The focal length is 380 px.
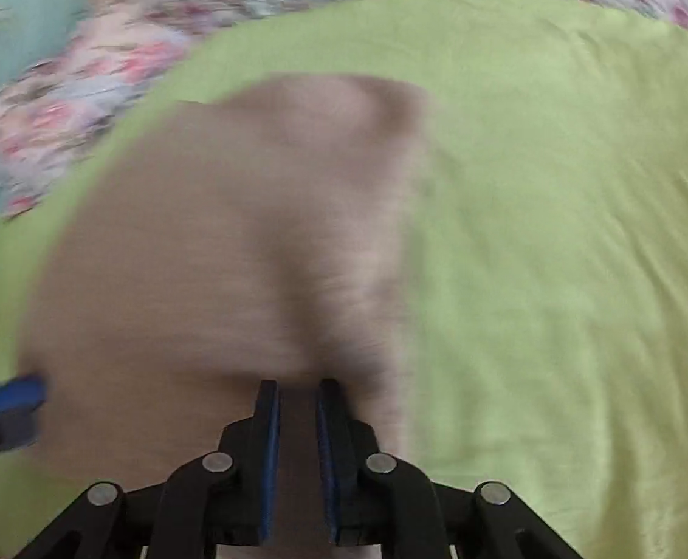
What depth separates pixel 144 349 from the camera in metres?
0.142

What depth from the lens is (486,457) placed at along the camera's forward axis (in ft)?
0.426

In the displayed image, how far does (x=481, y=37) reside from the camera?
301 mm

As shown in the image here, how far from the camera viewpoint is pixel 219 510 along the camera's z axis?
0.063 m

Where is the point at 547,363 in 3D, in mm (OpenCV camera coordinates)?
(91, 36, 146)

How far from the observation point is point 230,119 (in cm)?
21.9

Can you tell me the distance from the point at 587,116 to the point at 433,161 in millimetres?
141

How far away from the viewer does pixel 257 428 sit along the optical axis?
91mm

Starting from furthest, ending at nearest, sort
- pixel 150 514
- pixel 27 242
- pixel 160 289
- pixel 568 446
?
pixel 27 242 → pixel 160 289 → pixel 568 446 → pixel 150 514

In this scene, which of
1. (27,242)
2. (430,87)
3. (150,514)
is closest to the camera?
(150,514)

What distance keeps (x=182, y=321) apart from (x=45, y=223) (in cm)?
40.1

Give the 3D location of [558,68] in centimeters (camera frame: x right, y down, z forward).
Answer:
(20.1, -19.0, 25.9)

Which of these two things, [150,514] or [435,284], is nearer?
[150,514]

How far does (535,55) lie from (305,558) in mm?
402

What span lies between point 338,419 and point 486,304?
0.341 feet

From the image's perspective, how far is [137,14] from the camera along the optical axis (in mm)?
461

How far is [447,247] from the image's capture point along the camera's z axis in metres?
0.191

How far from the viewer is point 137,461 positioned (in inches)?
4.90

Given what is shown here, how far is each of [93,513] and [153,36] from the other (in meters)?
0.672

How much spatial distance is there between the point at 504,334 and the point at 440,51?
0.280m

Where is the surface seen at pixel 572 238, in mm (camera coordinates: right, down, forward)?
(126, -23, 177)

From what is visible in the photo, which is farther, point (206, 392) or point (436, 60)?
point (436, 60)

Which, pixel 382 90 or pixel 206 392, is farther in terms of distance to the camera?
pixel 382 90
